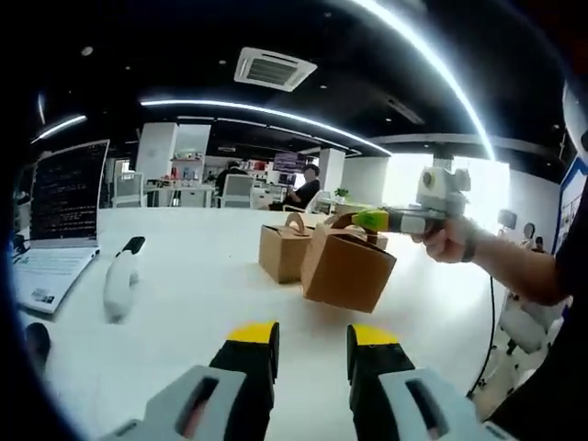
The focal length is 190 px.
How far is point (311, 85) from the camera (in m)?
2.410
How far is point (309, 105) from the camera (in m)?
3.131
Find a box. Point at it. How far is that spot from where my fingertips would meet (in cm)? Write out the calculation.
Where the fingertips would meet: pixel (305, 311), depth: about 12.4 cm
Box: pixel (345, 270), depth: about 21.5 cm
Forward = object depth - fingertip depth = 21.5 - 12.4 = 9.1 cm
Right of the fingertips: about 4.4 cm
Down from the fingertips: about -1.3 cm
Straight-line distance = sqrt(forward^2 + right^2 + down^2) = sqrt(9.1^2 + 4.4^2 + (-1.3)^2) = 10.2 cm
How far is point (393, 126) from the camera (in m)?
3.411
